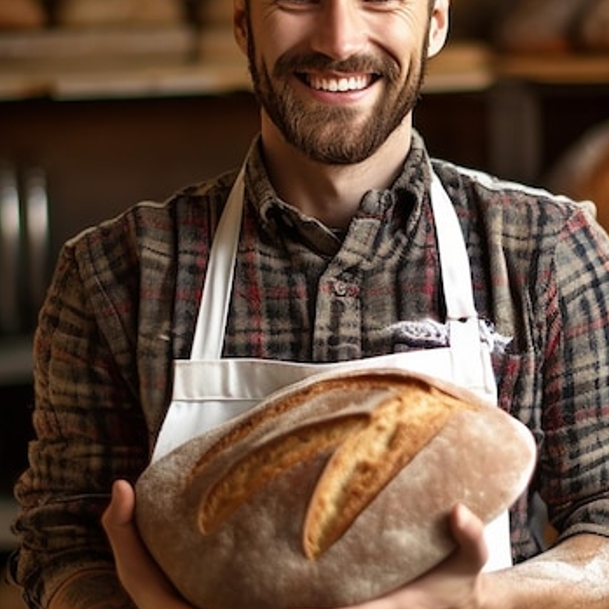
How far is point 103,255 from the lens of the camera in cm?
175

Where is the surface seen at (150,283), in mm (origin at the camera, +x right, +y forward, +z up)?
(-158, 1729, 22)

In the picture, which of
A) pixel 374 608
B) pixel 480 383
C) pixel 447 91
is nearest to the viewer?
pixel 374 608

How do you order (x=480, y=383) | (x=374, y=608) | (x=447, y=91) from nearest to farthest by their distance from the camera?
(x=374, y=608) → (x=480, y=383) → (x=447, y=91)

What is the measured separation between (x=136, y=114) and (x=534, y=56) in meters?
0.90

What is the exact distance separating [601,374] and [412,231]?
247 mm

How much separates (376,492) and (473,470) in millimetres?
91

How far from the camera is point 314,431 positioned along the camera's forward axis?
1.55 m

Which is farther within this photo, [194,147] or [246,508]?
[194,147]

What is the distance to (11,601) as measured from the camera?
3390 mm

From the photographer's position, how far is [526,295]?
172cm

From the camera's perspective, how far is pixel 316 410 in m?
1.57

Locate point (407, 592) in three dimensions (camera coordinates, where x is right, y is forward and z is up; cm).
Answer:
(9, 145, -25)

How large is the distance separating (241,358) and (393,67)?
0.33 m

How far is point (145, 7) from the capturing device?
3332 mm

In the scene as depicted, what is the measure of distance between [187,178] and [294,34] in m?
2.02

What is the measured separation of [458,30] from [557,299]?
2004 mm

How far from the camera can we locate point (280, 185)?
1.77 metres

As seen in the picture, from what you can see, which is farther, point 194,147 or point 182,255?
point 194,147

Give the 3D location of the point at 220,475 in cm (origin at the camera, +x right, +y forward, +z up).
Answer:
(-8, 155, -16)

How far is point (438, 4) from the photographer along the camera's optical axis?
178 centimetres

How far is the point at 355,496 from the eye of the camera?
1517 mm

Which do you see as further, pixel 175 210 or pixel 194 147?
pixel 194 147
